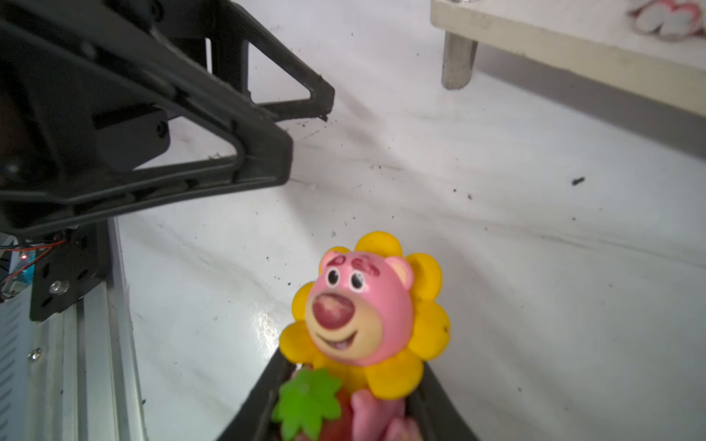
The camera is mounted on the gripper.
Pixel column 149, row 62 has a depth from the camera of 5.8 centimeters.
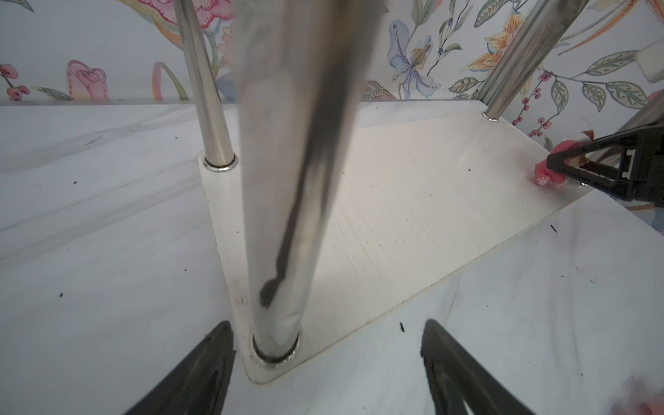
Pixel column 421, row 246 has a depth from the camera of 20.8 centimeters.
